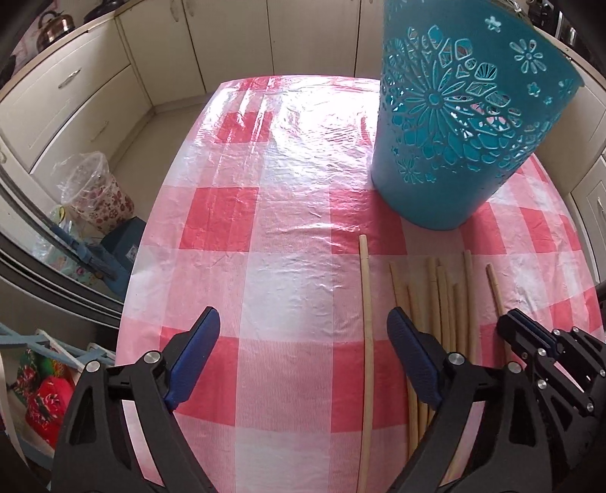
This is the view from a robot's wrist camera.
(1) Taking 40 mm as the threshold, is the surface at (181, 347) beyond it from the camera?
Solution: Yes.
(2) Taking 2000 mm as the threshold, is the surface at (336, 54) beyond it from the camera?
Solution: No.
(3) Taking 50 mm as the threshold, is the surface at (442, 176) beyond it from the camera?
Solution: Yes.
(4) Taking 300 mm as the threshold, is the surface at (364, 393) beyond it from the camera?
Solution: No.
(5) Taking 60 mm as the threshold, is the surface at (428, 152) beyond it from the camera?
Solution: Yes.
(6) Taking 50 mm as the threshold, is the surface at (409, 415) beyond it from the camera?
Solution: Yes.
